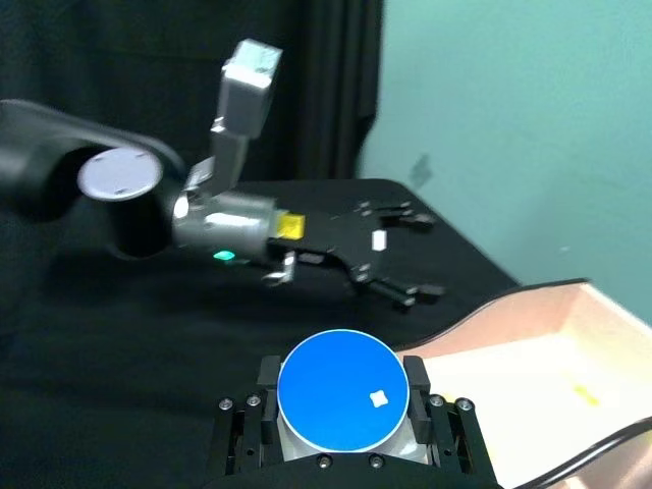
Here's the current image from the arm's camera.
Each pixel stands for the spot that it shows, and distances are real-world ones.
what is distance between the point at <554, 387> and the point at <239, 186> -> about 23.3 inches
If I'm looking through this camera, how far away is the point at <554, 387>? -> about 11.4 inches
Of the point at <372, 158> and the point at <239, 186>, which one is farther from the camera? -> the point at <372, 158>
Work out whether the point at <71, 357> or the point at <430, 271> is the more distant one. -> the point at <430, 271>
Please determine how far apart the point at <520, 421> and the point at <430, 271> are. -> about 12.1 inches
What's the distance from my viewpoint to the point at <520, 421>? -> about 10.3 inches
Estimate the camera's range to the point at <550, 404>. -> about 10.9 inches
